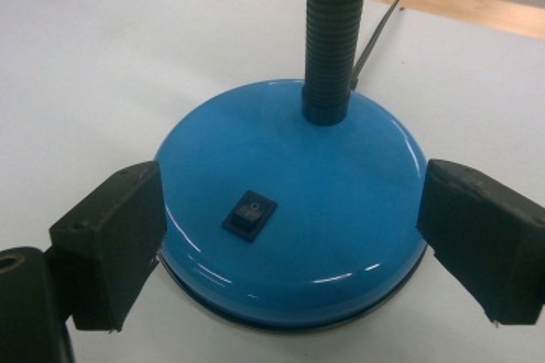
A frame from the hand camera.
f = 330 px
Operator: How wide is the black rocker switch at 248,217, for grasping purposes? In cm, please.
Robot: 1.4 centimetres.
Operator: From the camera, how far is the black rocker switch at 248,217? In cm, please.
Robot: 13.9 centimetres.
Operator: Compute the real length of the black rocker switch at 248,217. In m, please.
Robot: 0.020 metres.
